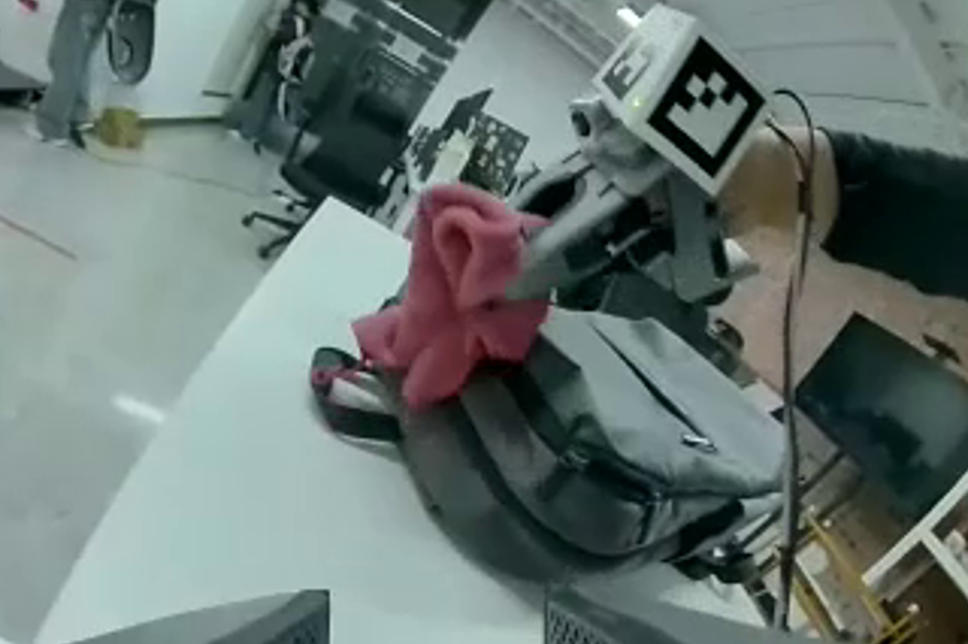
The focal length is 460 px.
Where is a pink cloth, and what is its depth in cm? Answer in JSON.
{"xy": [452, 294], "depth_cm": 27.5}
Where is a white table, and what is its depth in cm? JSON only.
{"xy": [204, 509], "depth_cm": 19.4}
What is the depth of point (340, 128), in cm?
261.1
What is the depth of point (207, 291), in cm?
178.1
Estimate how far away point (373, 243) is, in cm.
71.2
